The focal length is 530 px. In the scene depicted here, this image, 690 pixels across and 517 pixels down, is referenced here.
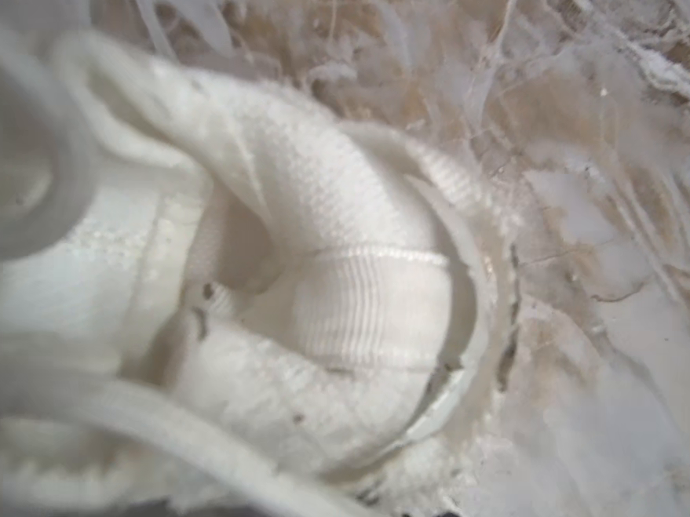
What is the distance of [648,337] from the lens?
0.158m

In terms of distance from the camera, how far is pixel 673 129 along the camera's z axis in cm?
17.2

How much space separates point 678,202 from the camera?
6.61 inches

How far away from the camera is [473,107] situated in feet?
0.519

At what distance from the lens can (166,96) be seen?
81 mm

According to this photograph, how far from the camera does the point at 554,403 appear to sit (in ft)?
0.491

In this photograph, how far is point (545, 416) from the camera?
148mm

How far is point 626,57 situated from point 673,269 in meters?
0.071

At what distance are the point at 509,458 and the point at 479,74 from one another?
108mm

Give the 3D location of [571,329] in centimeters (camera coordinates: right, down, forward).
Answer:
(6.9, 2.1, 15.4)

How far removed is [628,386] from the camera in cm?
15.5

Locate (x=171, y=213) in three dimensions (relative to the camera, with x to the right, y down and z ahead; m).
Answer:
(-0.029, -0.007, 0.097)

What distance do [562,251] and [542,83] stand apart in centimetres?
5.2

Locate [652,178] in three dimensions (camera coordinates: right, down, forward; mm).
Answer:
(106, -25, 167)

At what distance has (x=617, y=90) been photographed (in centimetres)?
17.0

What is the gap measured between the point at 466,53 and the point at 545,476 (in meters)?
0.121
